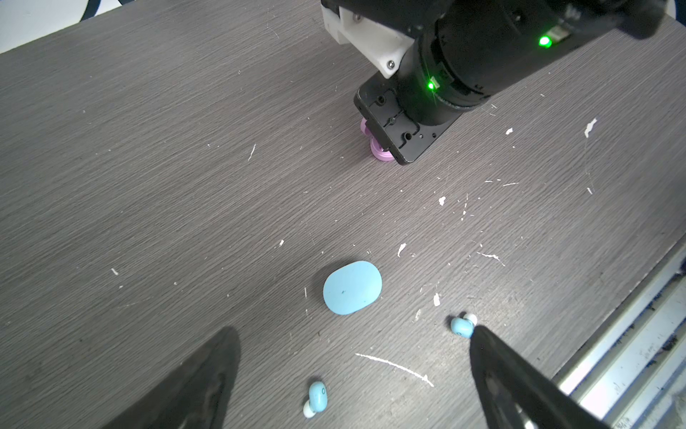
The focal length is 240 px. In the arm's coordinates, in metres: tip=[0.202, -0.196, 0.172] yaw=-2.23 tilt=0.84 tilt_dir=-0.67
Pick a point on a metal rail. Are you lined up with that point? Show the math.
Metal rail: at (631, 353)
Spot straight below the gripper: (346, 319)
Offset right in the image ≈ 0.286 m
Offset up in the image ≈ -0.030 m
Image right, in the arm's axes = (cos(yaw), sin(yaw)) = (cos(-2.23), sin(-2.23)) = (-0.612, -0.790)
Image up, in the arm's axes = (-sin(yaw), cos(yaw)) = (0.790, -0.612)
Move = offset right · image right + offset up · image up = 0.286 · (-0.612, -0.790) + (-0.030) · (0.790, -0.612) = (-0.199, -0.208) m
Goal = tip + move = (0.202, -0.196) + (-0.199, -0.208) = (0.003, -0.404) m
Length of the move = √((-0.199)² + (-0.208)²) = 0.288 m
Lined up (within 0.02 m)? 0.288 ≥ 0.02, so no
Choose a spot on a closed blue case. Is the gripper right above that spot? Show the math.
Closed blue case: at (351, 287)
Spot straight below the gripper: (346, 319)
Offset right in the image ≈ 0.004 m
Offset up in the image ≈ 0.027 m
Image right, in the arm's axes = (cos(yaw), sin(yaw)) = (cos(-2.23), sin(-2.23)) = (-0.612, -0.790)
Image up, in the arm's axes = (-sin(yaw), cos(yaw)) = (0.790, -0.612)
Move = offset right · image right + offset up · image up = 0.004 · (-0.612, -0.790) + 0.027 · (0.790, -0.612) = (0.019, -0.020) m
Goal = tip + move = (0.202, -0.196) + (0.019, -0.020) = (0.221, -0.216) m
Length of the move = √(0.019² + (-0.020)²) = 0.028 m
Lined up (within 0.02 m)? 0.028 ≥ 0.02, so no
